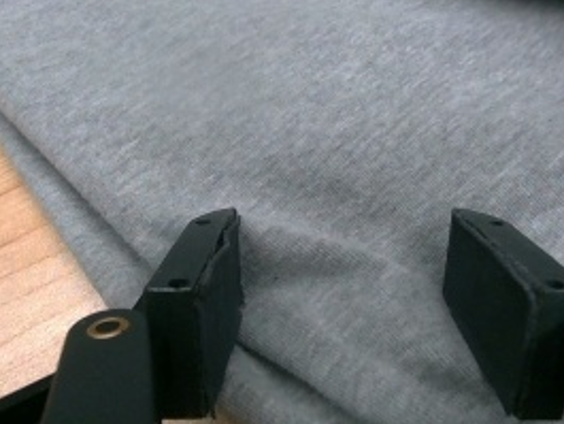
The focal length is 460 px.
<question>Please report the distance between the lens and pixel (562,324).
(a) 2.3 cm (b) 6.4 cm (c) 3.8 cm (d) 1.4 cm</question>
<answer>b</answer>
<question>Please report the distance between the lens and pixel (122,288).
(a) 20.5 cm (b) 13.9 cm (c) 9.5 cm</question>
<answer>c</answer>
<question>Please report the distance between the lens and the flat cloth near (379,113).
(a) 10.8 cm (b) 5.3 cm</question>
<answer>a</answer>
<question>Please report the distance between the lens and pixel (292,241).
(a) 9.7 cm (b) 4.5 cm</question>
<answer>a</answer>
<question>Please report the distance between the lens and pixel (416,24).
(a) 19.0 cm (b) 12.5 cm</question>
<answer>b</answer>
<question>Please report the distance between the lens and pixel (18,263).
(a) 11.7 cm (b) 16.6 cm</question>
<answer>a</answer>
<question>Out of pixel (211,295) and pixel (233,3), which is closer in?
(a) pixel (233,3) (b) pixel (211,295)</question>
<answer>b</answer>
